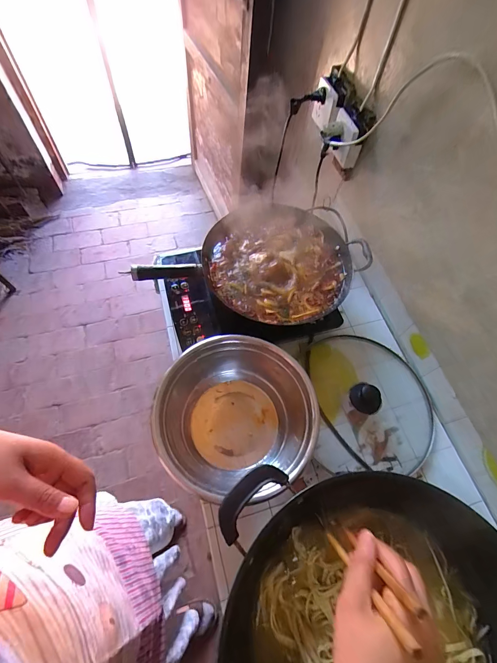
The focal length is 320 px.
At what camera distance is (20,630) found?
273mm

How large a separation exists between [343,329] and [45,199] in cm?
190.4

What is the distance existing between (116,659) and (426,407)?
2.105 feet

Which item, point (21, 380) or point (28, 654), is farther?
point (21, 380)

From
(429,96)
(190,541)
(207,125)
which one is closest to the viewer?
(429,96)

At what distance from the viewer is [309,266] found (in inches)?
26.76

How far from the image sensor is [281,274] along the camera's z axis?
653 millimetres

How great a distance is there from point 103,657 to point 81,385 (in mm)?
1203

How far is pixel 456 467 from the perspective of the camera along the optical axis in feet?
2.026

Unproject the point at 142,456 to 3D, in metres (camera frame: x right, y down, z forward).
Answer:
(-0.414, 0.491, 1.242)

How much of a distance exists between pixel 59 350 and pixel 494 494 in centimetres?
158.2

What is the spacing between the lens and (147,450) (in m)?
1.259

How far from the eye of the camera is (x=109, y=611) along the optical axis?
380 millimetres

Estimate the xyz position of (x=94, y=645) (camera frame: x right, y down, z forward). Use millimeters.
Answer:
(-156, 319, 322)

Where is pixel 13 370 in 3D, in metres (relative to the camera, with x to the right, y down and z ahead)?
(-1.026, 0.169, 1.384)

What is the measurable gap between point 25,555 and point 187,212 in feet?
5.967

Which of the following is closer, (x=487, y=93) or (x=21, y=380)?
(x=487, y=93)

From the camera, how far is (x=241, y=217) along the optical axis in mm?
703

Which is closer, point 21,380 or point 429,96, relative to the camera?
point 429,96

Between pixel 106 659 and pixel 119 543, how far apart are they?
0.240m

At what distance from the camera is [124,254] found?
68.71 inches

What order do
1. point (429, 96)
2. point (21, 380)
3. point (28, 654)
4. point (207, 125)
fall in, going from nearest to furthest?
point (28, 654)
point (429, 96)
point (21, 380)
point (207, 125)

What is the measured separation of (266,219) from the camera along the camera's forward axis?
0.710 meters
